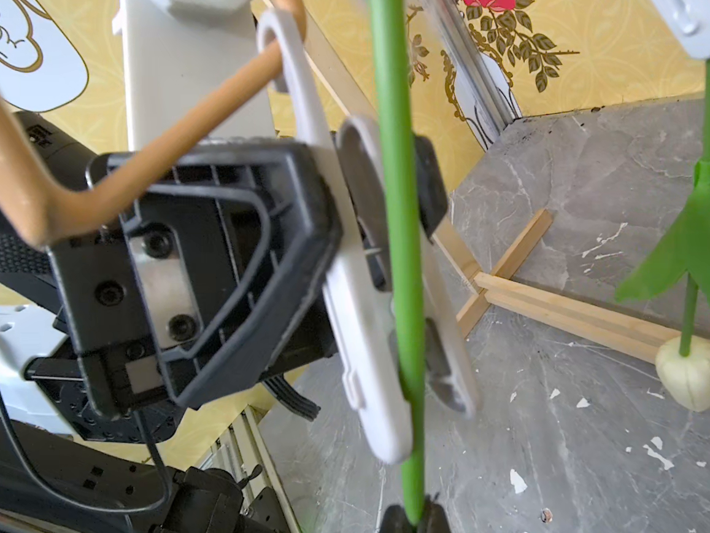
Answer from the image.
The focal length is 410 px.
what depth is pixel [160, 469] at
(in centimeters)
38.7
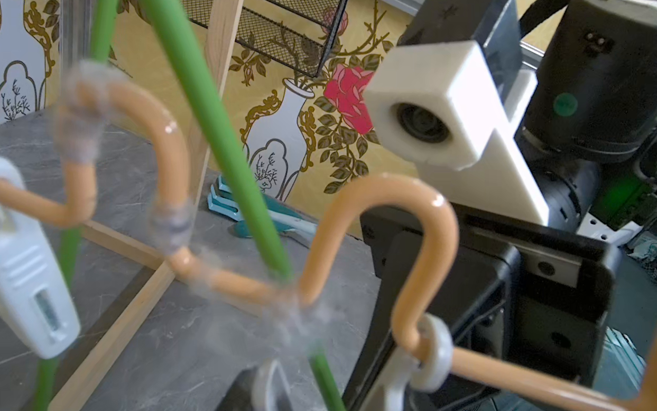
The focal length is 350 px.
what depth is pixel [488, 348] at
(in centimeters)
14.2
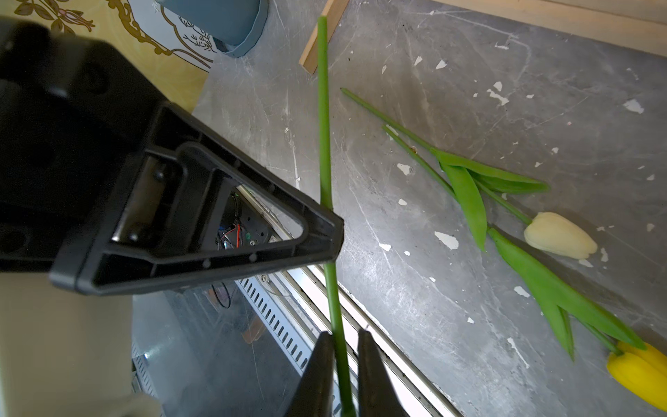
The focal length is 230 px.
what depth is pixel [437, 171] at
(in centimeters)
26.6
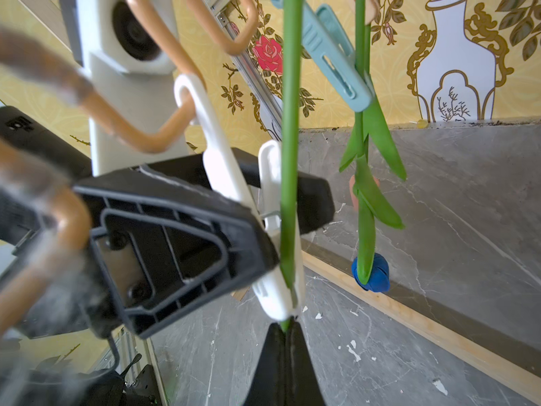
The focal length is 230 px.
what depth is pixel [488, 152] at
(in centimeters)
37.0
